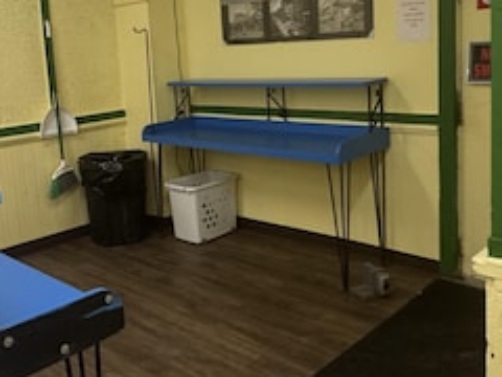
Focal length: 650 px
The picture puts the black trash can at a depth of 3.86 metres.
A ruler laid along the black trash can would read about 0.55 metres.
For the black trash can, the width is 0.35 metres.
